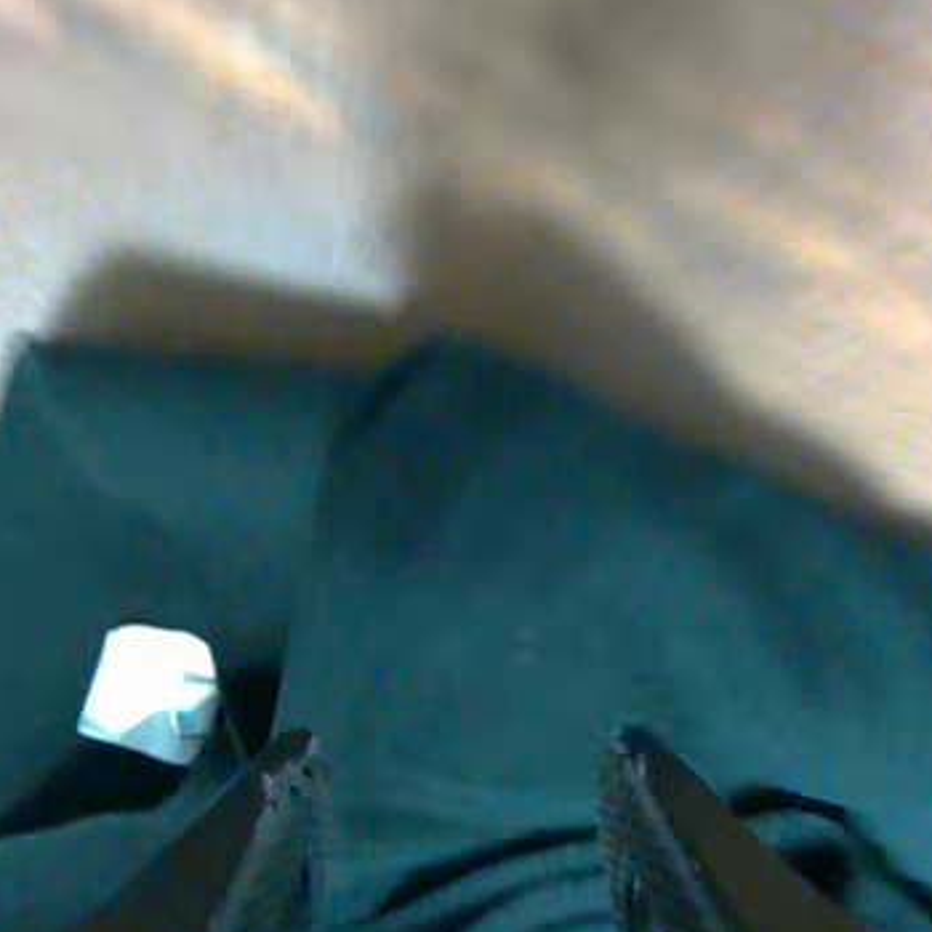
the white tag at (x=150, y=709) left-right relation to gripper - left
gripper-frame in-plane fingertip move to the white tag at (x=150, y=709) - left by 7.1 cm, then down by 6.3 cm
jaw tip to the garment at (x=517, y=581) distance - 5.9 cm
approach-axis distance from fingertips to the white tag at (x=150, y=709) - 8.1 cm
